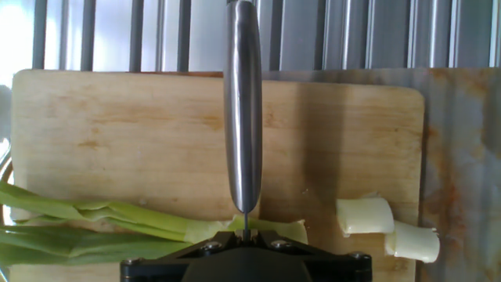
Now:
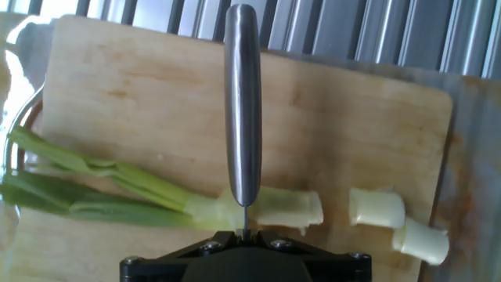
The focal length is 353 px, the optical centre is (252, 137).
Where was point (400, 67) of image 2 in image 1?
[368, 70]
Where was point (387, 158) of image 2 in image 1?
[367, 164]
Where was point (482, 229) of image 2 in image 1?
[470, 217]
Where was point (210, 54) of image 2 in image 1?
[177, 88]
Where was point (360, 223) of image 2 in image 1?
[351, 233]
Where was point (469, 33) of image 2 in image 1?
[430, 26]
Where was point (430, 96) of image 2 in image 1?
[400, 97]
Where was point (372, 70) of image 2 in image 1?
[340, 78]
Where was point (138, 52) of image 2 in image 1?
[102, 98]
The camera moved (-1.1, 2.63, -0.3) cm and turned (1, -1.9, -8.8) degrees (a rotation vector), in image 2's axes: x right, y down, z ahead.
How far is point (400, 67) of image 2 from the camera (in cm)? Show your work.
Match in image 1: (368, 70)
Lens distortion: small
Corrected for the turn = (368, 70) rotated by (-1, 1.9, 8.8) degrees = (389, 95)
Disparity in y = 95 − 67 = 28 px
Pixels from centre = 95 − 137 = -42 px
Depth = (focal length × move down − pixels from centre × move ahead) / disparity = (353 × 2.63 − (-42) × (-0.3)) / 28 = (928.39 − 12.6) / 28 = 915.79 / 28 = 32.7 cm
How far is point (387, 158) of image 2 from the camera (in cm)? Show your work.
Match in image 1: (367, 164)
Lens distortion: small
Corrected for the turn = (367, 164) rotated by (-1, 1.9, 8.8) degrees = (374, 189)
Disparity in y = 189 − 158 = 31 px
Pixels from centre = 189 − 137 = 52 px
Depth = (focal length × move down − pixels from centre × move ahead) / disparity = (353 × 2.63 − 52 × (-0.3)) / 31 = (928.39 − (-15.6)) / 31 = 943.99 / 31 = 30.5 cm
